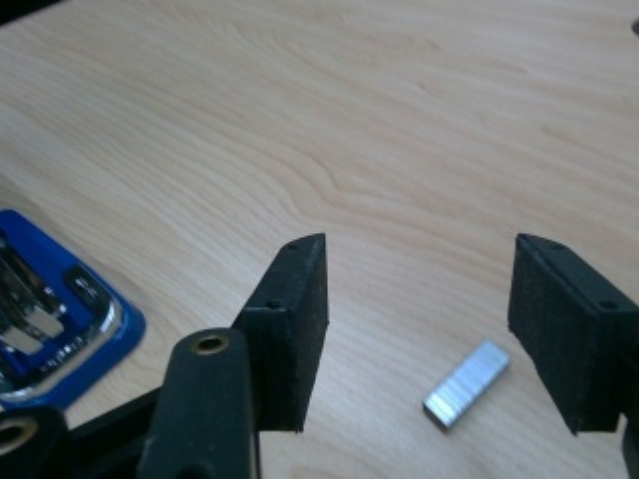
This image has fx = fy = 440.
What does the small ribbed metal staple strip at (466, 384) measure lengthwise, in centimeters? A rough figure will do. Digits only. 4
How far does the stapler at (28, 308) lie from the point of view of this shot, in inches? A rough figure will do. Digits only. 7
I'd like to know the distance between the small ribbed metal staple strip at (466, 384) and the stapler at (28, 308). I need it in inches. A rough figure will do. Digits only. 7
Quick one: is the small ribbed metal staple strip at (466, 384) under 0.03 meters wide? Yes.
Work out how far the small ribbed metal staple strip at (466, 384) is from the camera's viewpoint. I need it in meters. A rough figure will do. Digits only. 0.16
